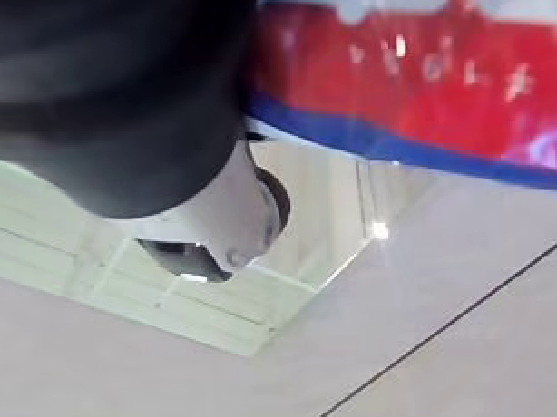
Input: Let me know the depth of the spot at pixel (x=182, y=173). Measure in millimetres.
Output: 87 mm
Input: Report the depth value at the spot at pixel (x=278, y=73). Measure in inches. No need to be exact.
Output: 3 in
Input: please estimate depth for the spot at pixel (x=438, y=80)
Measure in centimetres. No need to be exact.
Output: 7 cm
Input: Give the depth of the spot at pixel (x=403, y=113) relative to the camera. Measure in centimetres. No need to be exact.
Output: 7 cm
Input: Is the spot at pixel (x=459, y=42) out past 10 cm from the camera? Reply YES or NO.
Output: NO
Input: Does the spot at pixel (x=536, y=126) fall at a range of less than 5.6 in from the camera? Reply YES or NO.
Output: YES
